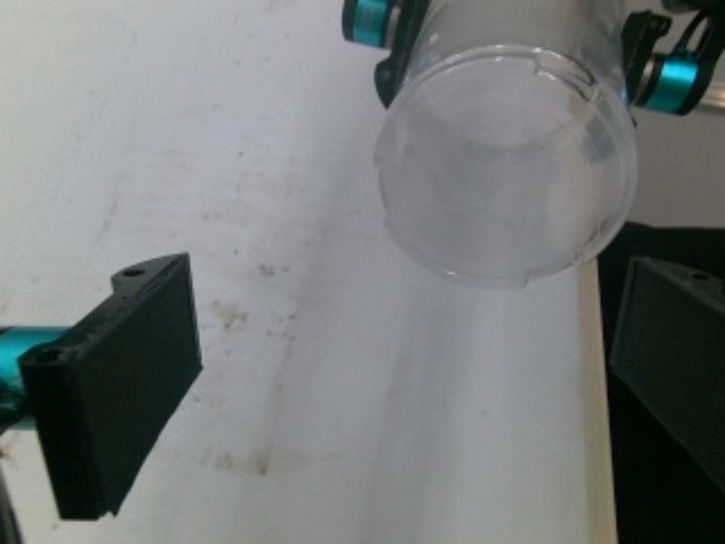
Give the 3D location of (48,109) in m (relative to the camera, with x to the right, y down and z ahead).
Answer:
(-0.205, -0.106, 0.319)

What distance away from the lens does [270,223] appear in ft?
0.909

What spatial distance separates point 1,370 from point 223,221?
0.210 meters

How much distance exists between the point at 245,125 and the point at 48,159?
0.400 feet

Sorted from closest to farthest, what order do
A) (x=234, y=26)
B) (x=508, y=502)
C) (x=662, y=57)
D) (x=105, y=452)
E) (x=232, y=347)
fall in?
1. (x=105, y=452)
2. (x=662, y=57)
3. (x=508, y=502)
4. (x=232, y=347)
5. (x=234, y=26)

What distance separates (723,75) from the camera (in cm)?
108.6

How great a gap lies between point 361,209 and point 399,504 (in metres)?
0.154

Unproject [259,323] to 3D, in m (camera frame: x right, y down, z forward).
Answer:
(-0.052, 0.026, 0.249)

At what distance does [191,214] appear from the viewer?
280 millimetres

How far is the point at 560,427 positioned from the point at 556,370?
27mm

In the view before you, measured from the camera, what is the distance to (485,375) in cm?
23.7

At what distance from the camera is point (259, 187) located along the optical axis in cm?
28.9

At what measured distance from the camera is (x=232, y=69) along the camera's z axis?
335 millimetres

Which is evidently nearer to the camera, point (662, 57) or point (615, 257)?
point (662, 57)

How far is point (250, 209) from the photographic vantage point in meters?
0.282

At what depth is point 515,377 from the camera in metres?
0.236

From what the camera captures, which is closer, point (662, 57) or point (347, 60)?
point (662, 57)

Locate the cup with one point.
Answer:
(508, 180)
